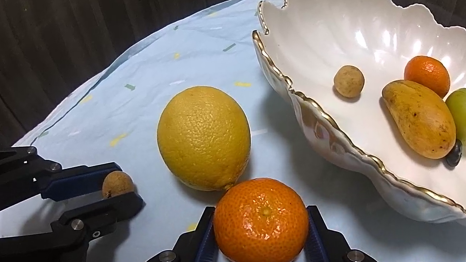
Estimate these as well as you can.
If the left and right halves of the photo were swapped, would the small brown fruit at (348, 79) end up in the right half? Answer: no
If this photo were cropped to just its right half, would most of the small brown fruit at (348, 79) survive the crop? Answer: yes
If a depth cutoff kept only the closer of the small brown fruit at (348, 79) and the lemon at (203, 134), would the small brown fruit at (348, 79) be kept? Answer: no
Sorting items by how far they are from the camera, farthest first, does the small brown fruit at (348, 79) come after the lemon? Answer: no
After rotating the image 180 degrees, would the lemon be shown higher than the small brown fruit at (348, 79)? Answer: yes
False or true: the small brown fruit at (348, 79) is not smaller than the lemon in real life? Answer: false
